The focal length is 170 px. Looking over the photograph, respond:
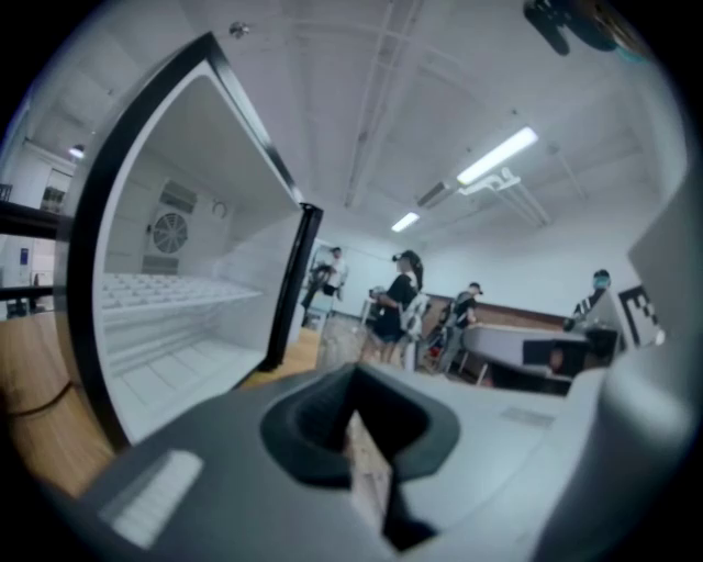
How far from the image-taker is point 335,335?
117.48 inches

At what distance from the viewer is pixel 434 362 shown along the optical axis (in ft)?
8.897

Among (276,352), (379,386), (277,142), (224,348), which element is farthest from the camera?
(277,142)

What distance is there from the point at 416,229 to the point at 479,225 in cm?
185.2

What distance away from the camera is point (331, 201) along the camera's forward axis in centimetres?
472.8

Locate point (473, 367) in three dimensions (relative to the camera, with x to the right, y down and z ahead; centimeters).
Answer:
(211.4, 147.0, 230.0)

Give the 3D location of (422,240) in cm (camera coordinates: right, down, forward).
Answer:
(233.0, -139.8, 515.4)

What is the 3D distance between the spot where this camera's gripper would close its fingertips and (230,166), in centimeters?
33.6

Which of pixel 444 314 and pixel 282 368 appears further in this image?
pixel 444 314

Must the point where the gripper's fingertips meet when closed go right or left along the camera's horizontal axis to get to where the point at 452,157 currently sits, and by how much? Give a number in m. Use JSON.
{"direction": "right", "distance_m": 1.595}

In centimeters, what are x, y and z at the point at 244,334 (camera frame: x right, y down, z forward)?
(-28.5, 13.6, 38.1)

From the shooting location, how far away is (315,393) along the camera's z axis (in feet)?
0.216

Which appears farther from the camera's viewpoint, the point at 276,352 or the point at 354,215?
the point at 354,215

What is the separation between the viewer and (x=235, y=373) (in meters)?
0.280

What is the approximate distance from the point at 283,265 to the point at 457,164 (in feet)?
10.540

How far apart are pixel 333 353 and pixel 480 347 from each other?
7.514ft

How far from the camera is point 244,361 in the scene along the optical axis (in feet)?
1.082

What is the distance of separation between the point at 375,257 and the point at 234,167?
481.5 cm

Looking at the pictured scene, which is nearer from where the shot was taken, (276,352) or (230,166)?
(230,166)

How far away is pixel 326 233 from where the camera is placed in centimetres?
474.1

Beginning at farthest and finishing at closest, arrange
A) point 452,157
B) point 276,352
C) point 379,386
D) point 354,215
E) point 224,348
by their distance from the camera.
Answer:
point 354,215
point 452,157
point 276,352
point 224,348
point 379,386

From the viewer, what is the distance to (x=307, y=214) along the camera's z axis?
1.339 feet

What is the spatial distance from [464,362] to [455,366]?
0.794 ft

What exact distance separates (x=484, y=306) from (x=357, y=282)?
3254 mm

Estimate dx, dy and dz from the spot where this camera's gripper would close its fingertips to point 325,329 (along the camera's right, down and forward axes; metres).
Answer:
(-0.524, 0.863, 3.003)

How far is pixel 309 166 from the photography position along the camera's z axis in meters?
3.362

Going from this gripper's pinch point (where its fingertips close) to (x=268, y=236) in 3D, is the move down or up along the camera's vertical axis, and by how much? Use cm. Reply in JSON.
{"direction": "up", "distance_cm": 17.3}
